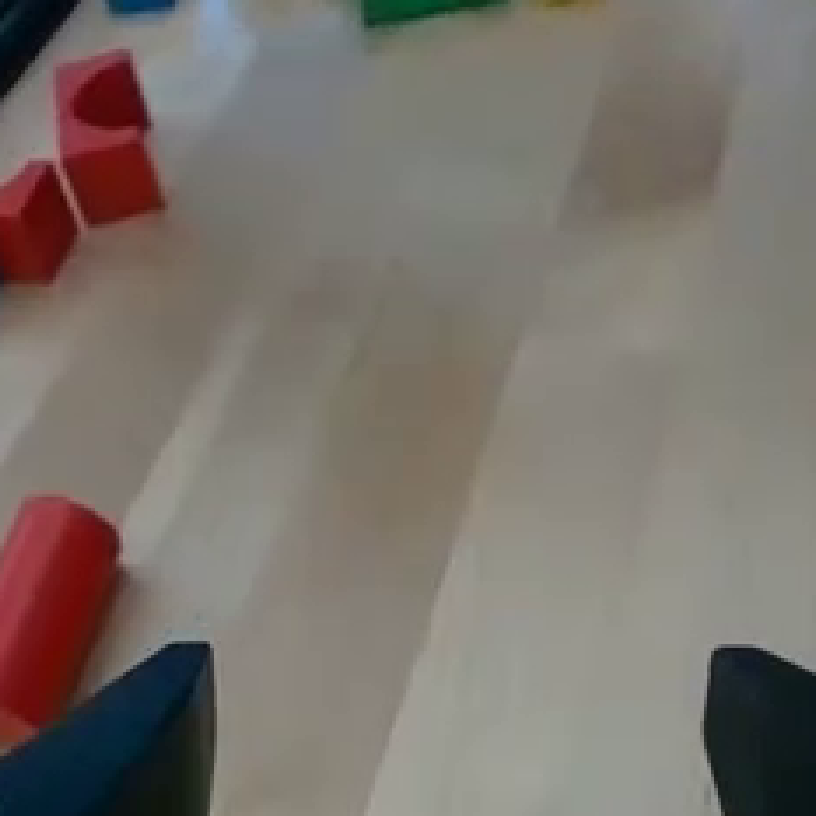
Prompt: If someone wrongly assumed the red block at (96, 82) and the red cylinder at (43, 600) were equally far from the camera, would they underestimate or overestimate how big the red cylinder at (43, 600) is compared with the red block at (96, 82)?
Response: overestimate

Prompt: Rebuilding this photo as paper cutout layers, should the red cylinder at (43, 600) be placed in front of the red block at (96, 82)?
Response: yes

